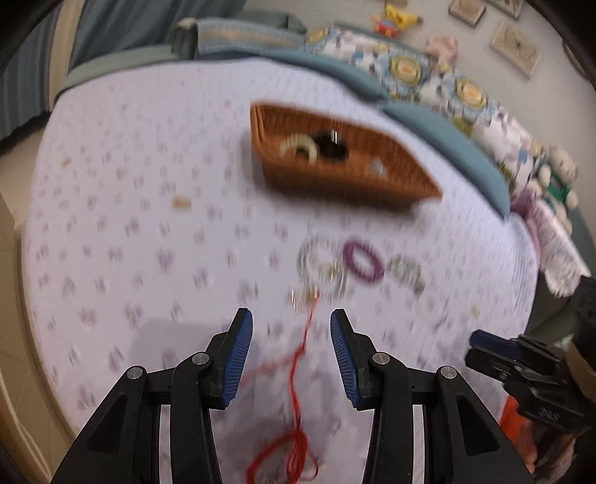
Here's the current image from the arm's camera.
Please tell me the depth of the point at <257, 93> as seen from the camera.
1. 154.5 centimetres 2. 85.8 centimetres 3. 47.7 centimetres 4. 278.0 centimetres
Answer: 3
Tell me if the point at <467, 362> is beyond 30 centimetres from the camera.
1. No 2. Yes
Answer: 1
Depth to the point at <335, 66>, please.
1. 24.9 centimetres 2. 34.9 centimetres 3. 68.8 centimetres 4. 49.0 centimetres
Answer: 3
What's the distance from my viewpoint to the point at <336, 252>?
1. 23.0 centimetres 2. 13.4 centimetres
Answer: 1
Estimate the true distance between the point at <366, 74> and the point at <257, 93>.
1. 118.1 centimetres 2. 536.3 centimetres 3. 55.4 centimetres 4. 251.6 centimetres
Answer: 3
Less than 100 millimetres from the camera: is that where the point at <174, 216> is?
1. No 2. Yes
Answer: 1
